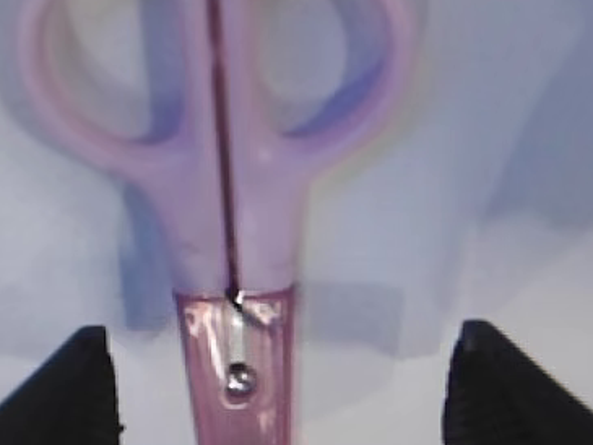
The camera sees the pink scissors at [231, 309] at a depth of 12cm.
